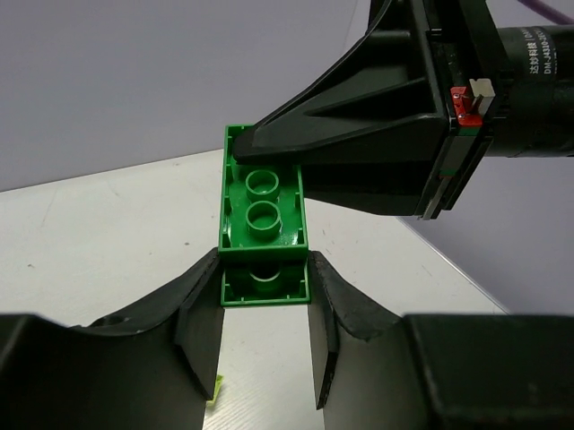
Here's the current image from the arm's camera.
[INFO] the surface at column 442, row 381 camera distance: 3 cm
[INFO] the surface at column 49, row 67 camera distance: 47 cm
[INFO] larger camera distance the surface at column 215, row 68 or the surface at column 550, row 86: the surface at column 215, row 68
[INFO] est. distance the surface at column 49, row 67 to the surface at column 258, row 242: 51 cm
[INFO] the surface at column 258, row 242 z distance from camera: 13 cm
[INFO] the surface at column 401, row 69 depth from viewpoint: 15 cm
